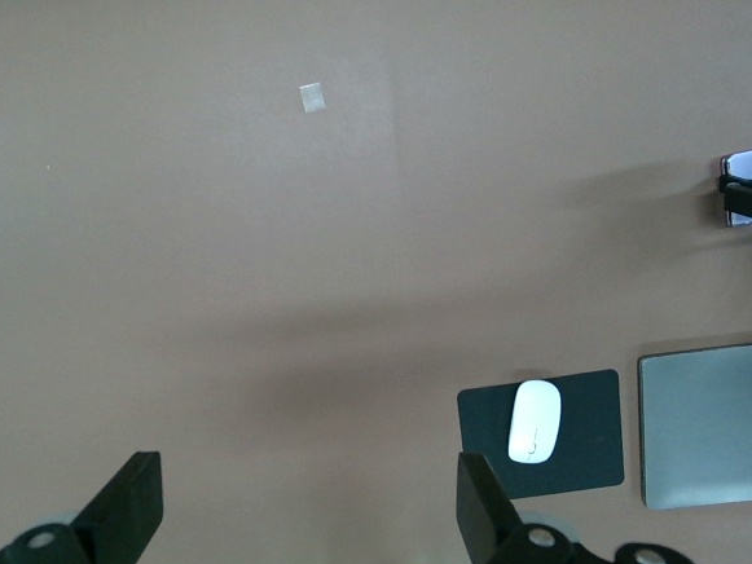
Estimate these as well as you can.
Moving the grey laptop toward the white mouse: is that a move to the left or to the right in this view?
=> Left.
If the fingers spread to 1.8 in, is the white mouse too wide for them? Reply YES or NO.
=> YES.
